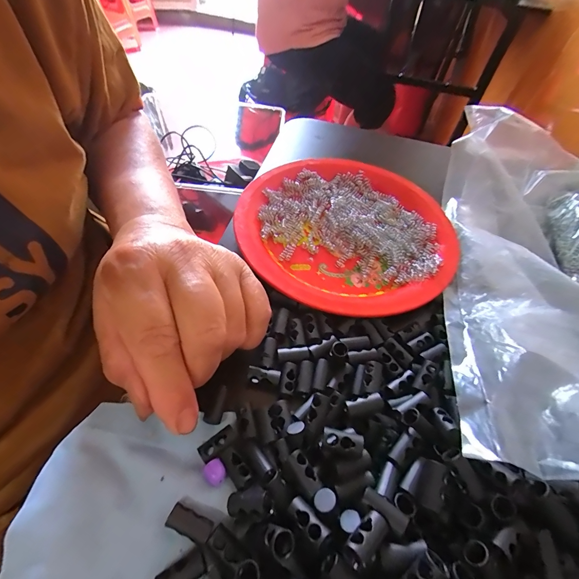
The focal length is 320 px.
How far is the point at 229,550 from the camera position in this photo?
12.4 cm

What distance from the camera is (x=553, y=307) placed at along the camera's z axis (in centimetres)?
18.1

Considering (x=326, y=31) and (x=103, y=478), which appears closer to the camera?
(x=103, y=478)

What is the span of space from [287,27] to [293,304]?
58.37 inches

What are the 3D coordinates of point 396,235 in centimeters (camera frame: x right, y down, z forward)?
(8.4, -4.2, 24.8)

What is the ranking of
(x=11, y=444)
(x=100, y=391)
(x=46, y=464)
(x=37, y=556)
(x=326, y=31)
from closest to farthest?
(x=37, y=556)
(x=46, y=464)
(x=11, y=444)
(x=100, y=391)
(x=326, y=31)

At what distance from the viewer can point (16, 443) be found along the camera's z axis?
190mm

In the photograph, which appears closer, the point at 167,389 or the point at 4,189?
the point at 167,389

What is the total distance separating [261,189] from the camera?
259 mm

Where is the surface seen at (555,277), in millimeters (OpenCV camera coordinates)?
(159, -7, 188)

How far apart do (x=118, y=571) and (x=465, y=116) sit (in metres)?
0.413

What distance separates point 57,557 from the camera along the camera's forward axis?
0.397 ft

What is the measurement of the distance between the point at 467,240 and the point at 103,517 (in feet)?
0.888

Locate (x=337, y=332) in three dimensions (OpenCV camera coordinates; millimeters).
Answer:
(29, 26, 188)

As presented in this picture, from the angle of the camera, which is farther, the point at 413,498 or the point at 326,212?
the point at 326,212

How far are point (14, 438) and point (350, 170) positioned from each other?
314 millimetres

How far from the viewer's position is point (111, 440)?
0.493 feet

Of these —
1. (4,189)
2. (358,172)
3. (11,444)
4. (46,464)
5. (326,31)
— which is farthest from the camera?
(326,31)

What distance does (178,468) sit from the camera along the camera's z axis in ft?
0.471

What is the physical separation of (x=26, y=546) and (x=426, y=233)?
283 millimetres

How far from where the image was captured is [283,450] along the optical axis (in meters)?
0.147

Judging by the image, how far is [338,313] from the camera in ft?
0.634

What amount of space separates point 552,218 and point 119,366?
1.118 ft
